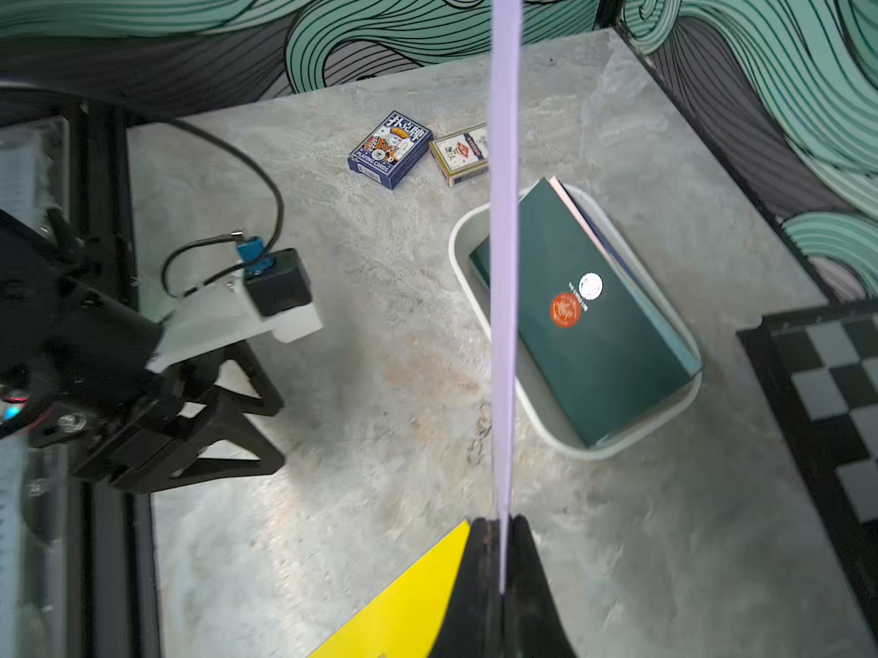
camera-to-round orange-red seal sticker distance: 34.8 cm
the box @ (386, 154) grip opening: 6.8 cm
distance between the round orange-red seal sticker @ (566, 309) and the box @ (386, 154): 29.2 cm
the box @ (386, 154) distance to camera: 45.6 cm
